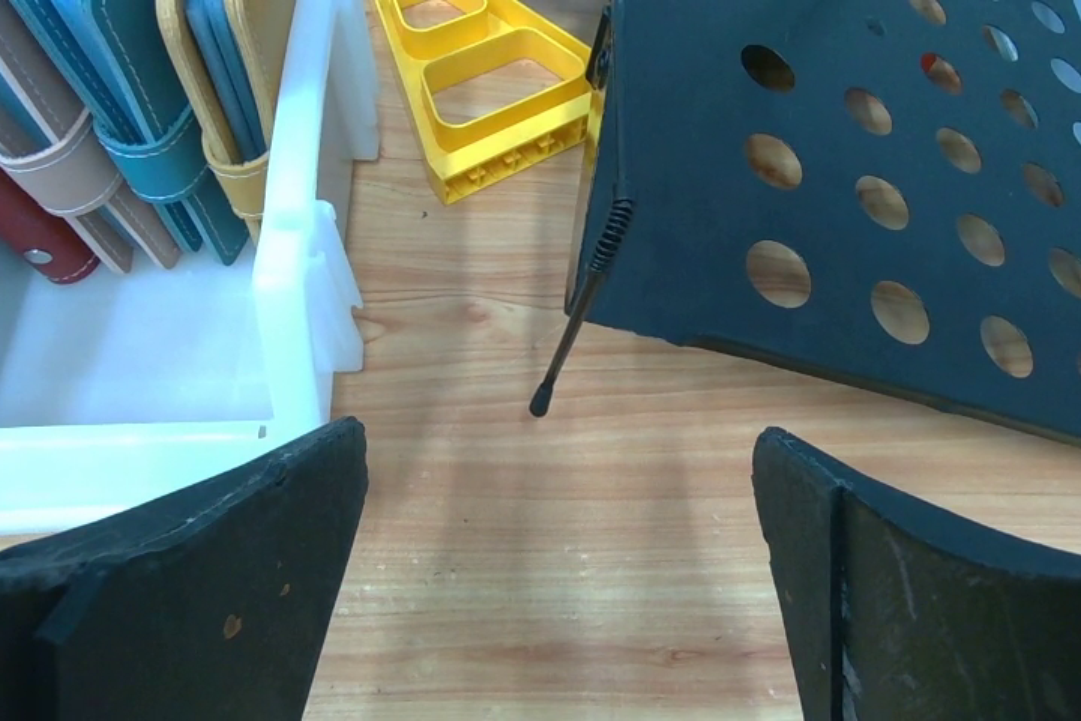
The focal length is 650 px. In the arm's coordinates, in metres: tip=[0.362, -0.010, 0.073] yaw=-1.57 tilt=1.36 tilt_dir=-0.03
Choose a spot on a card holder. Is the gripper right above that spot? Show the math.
Card holder: pixel (23, 111)
Going straight down, the gripper lands at: (546, 503)
Gap right in the image ≈ -0.134 m
Gap up in the image ≈ 0.072 m
Image right, in the arm's axes = (cos(yaw), sin(yaw)) = (cos(-1.57), sin(-1.57)) = (0.001, -1.000)
Image up, in the arm's axes = (-sin(yaw), cos(yaw)) = (1.000, 0.001)
Move = gap right * image right + gap up * image up = -0.134 * (0.001, -1.000) + 0.072 * (1.000, 0.001) = (0.072, 0.134) m
Target = tip + move = (0.362, -0.010) + (0.072, 0.134) = (0.434, 0.124) m
Length of the move = sqrt(0.072^2 + 0.134^2) = 0.152 m
Lined up (within 0.02 m)? 0.152 >= 0.02, so no
